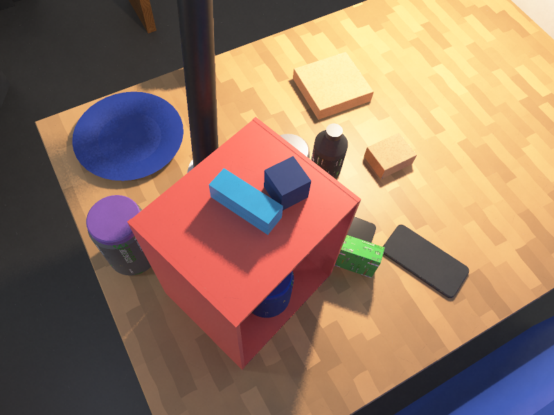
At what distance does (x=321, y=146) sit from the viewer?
88.9cm

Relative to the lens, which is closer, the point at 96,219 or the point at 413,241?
the point at 96,219

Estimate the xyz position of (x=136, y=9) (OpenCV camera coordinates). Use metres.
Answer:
(-0.689, -0.969, 2.368)

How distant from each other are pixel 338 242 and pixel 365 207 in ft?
0.728

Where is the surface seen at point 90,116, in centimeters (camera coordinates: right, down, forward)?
(-38.7, -18.9, 100.5)

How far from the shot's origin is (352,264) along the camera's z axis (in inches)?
33.74

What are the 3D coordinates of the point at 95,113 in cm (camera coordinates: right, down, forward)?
(-37.8, -19.6, 101.0)

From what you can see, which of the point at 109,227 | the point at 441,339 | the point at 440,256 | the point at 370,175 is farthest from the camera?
the point at 370,175

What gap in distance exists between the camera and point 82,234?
898 millimetres

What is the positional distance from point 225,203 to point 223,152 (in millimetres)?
83

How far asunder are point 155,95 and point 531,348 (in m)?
0.999

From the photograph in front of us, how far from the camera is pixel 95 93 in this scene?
7.129 ft

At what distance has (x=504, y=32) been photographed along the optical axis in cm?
118.8

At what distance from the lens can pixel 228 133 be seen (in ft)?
3.332

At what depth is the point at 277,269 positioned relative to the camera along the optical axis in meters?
0.576

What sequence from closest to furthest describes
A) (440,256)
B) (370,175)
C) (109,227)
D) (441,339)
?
(109,227), (441,339), (440,256), (370,175)

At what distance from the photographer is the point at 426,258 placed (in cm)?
89.3

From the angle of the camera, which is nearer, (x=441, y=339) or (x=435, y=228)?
(x=441, y=339)

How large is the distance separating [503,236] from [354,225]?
0.941 ft

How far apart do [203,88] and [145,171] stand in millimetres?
377

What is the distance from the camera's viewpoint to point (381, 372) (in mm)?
804

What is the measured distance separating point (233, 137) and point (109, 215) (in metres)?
0.248
